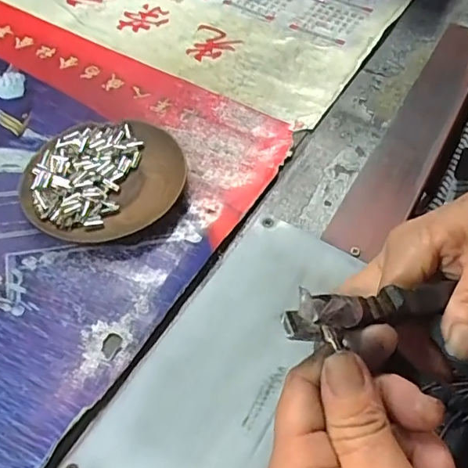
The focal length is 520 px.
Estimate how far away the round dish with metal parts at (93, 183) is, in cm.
39.0
